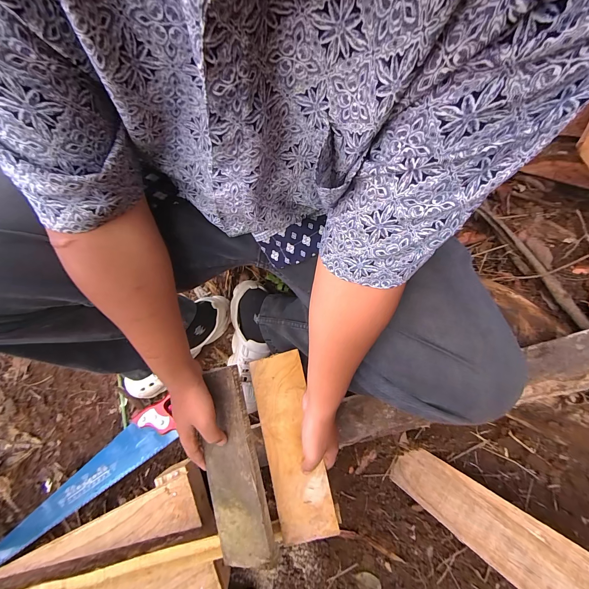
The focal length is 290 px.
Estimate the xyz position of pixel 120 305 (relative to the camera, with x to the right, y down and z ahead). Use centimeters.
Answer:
(-18.0, 1.1, 29.6)

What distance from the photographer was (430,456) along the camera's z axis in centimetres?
57.1

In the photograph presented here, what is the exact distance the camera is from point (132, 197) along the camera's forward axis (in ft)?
0.896

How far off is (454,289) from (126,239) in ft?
1.177

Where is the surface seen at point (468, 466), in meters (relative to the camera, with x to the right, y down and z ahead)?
(0.336, 0.331, 0.552)

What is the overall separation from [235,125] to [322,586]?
77.1 centimetres

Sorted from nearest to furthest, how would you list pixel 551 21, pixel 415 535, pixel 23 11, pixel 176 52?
1. pixel 551 21
2. pixel 23 11
3. pixel 176 52
4. pixel 415 535

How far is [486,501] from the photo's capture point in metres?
0.469

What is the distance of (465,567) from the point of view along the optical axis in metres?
0.502

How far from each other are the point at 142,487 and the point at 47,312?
0.502 meters

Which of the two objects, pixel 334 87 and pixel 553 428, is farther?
pixel 553 428

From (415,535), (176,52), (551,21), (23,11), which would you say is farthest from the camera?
(415,535)

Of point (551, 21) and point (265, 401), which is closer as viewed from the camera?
point (551, 21)

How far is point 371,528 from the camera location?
565mm

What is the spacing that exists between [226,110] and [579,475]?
0.734 m

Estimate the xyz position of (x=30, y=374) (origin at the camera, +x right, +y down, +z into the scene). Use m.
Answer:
(-0.625, 0.190, 0.678)

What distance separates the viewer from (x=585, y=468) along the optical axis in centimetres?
47.7

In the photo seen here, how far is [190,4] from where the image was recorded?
0.143 metres

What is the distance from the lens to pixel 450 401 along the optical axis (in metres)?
0.328

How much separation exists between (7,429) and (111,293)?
0.648 m

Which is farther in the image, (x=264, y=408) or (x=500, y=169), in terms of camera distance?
(x=264, y=408)

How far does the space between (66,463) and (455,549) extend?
78.9 cm

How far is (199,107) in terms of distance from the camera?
22.8 cm
